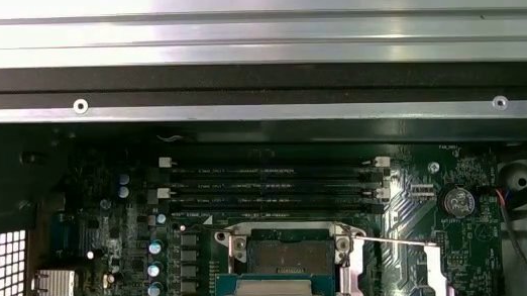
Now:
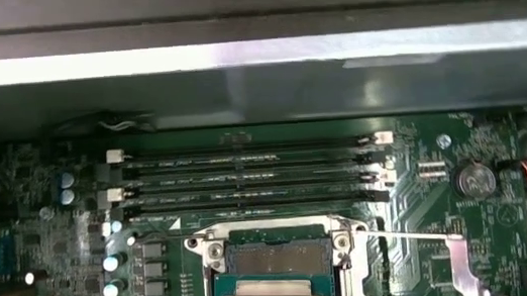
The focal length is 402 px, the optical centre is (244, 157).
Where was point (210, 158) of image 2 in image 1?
[240, 168]
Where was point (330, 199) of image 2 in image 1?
[336, 209]
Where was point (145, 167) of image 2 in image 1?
[187, 172]
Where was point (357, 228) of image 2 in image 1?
[357, 234]
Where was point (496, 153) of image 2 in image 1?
[477, 180]
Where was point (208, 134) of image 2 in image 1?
[239, 149]
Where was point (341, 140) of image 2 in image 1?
[348, 161]
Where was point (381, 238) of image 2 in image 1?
[375, 244]
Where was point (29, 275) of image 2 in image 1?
[90, 252]
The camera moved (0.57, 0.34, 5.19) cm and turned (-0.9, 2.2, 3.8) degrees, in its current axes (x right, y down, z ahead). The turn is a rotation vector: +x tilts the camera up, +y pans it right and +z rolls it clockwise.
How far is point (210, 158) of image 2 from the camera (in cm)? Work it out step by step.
Same point in image 1: (240, 168)
Lens distortion: small
Without the rotation = (240, 168) rotated by (0.9, -2.2, -3.8) degrees = (225, 162)
Disparity in x = 225 − 210 = 15 px
Pixels from centre = 225 − 244 = -19 px
Depth = (focal length × move right − pixels from centre × move ahead) / disparity = (402 × 0.57 − (-19) × 5.19) / 15 = (229.14 − (-98.61)) / 15 = 327.75 / 15 = 21.9 cm
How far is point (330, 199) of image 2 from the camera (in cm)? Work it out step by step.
Same point in image 1: (336, 209)
Lens distortion: small
Without the rotation = (336, 209) rotated by (0.9, -2.2, -3.8) degrees = (323, 197)
Disparity in x = 323 − 330 = -7 px, too small to triangulate
Estimated depth ≈ 22.4 cm
